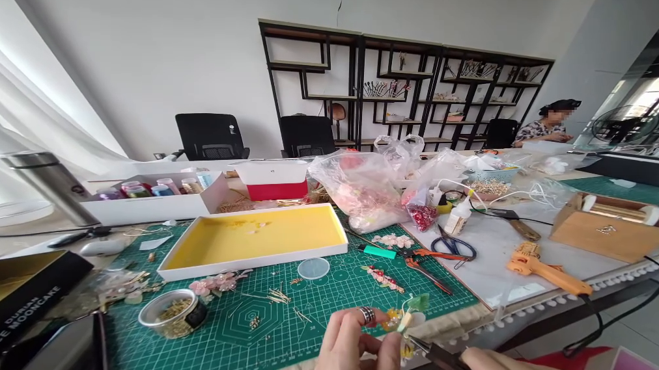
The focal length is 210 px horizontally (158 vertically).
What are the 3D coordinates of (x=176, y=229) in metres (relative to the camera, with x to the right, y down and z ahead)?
(-0.376, 0.153, 0.554)

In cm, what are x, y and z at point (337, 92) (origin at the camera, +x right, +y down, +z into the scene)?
(10.3, -120.9, 221.1)

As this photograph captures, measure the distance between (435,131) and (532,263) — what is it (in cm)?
294.7

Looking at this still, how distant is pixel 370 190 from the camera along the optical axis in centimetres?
48.2

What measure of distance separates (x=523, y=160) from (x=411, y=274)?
3.186 feet

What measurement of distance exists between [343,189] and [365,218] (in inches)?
4.02

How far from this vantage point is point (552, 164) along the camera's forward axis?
2.992 ft

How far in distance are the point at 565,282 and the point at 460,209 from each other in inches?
9.07

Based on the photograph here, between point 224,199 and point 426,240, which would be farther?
point 224,199

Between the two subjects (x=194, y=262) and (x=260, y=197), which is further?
(x=260, y=197)

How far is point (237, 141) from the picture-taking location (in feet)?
6.692

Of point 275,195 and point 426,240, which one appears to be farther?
point 275,195

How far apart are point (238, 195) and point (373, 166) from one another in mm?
488

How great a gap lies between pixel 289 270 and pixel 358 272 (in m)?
0.130

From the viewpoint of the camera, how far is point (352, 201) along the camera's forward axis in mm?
470

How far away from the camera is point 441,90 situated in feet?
7.823

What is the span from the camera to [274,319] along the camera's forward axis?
28.4 centimetres

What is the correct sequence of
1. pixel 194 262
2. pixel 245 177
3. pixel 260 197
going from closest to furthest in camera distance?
1. pixel 194 262
2. pixel 245 177
3. pixel 260 197

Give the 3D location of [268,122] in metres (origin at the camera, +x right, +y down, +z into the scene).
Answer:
(-0.506, -0.695, 1.948)

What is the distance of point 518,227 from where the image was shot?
0.446 metres

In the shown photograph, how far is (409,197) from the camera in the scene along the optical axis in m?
0.475

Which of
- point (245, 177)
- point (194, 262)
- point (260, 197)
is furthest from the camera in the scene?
point (260, 197)

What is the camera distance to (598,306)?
0.752 meters
